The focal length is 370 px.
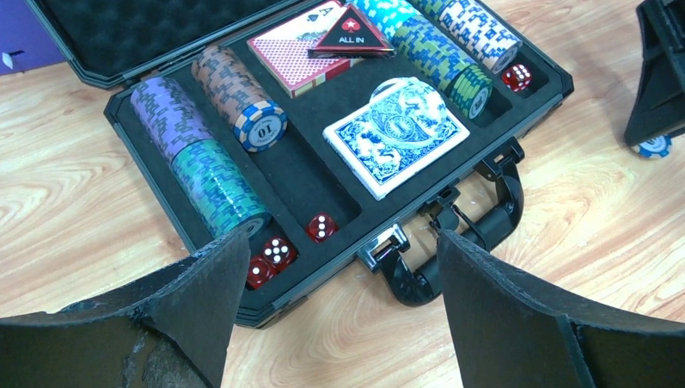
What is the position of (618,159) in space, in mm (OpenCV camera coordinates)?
(260, -32, 344)

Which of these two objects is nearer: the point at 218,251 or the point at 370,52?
the point at 218,251

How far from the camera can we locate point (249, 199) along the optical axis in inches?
9.53

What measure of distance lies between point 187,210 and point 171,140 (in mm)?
49

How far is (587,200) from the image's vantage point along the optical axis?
1.065ft

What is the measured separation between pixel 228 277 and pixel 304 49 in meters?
0.230

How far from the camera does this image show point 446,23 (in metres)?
0.327

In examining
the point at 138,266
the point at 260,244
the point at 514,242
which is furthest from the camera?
the point at 514,242

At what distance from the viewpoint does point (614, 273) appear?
0.299m

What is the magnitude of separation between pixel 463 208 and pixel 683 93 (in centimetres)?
18.5

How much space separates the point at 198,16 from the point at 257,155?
13.6 centimetres

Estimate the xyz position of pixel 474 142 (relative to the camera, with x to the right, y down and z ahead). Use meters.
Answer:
(0.100, -0.039, 0.279)

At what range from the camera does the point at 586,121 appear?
36.1cm

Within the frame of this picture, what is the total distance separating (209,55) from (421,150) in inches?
6.94

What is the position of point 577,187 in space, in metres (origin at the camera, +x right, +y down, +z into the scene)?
(0.211, -0.005, 0.330)

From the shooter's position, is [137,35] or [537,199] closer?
[137,35]

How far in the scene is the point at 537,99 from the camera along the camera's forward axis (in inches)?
11.86

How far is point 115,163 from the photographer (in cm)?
31.8

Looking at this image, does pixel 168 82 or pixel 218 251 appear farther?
pixel 168 82

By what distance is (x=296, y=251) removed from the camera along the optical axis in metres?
0.250

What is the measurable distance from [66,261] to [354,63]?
0.273m

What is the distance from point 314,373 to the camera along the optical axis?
0.259 meters

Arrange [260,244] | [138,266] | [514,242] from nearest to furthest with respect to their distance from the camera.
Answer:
[260,244], [138,266], [514,242]
